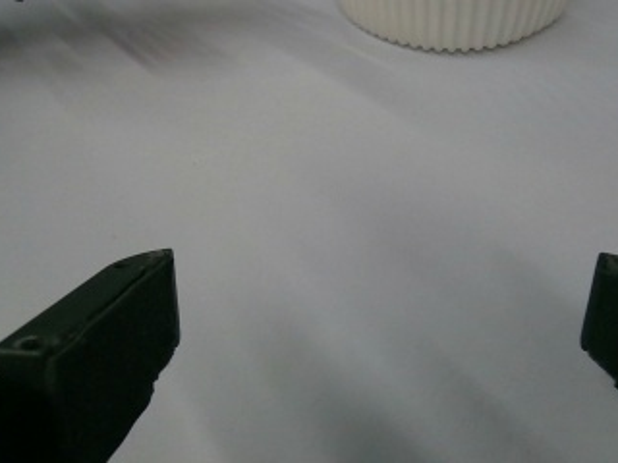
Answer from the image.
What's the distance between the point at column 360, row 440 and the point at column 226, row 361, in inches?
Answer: 2.1 in
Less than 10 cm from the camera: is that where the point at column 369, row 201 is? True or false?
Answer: False
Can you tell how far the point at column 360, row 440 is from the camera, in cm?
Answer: 12.4 cm
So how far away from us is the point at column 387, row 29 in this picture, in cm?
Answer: 23.6 cm
